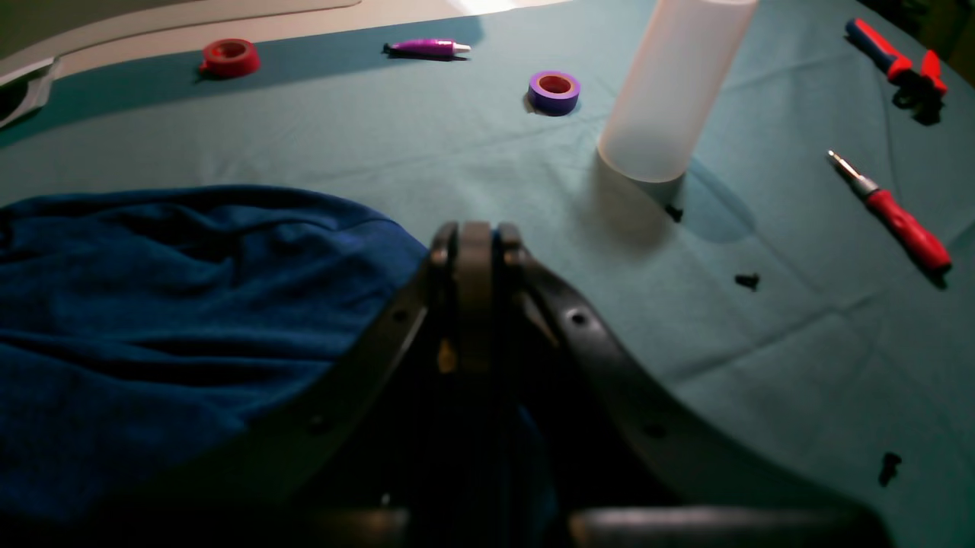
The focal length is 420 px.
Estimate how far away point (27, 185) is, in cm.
31.4
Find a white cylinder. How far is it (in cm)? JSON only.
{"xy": [695, 29], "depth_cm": 27.7}
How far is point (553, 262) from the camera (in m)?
0.30
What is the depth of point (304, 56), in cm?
44.2
